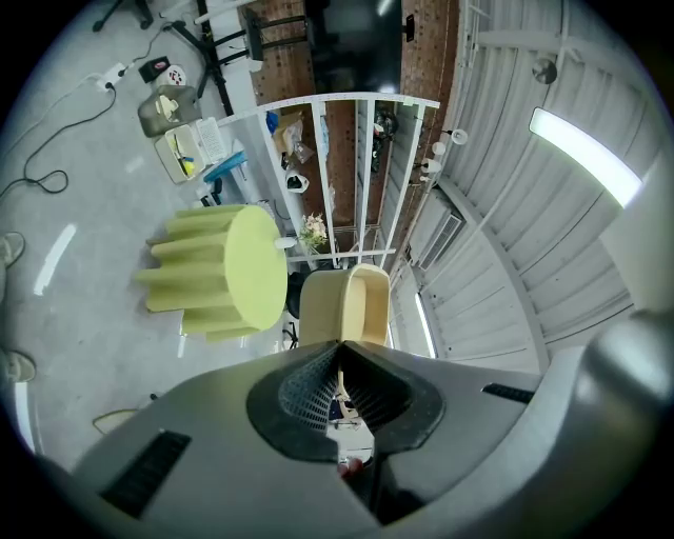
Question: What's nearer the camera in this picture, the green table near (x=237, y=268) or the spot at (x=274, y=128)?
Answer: the green table near (x=237, y=268)

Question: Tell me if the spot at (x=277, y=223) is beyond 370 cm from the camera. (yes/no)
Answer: no

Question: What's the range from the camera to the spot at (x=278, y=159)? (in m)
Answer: 1.335 m

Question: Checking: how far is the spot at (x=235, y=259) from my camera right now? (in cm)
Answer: 55.1 cm

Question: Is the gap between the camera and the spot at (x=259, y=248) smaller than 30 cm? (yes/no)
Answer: no

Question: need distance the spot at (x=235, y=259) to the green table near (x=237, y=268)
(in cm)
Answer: 3.8 cm

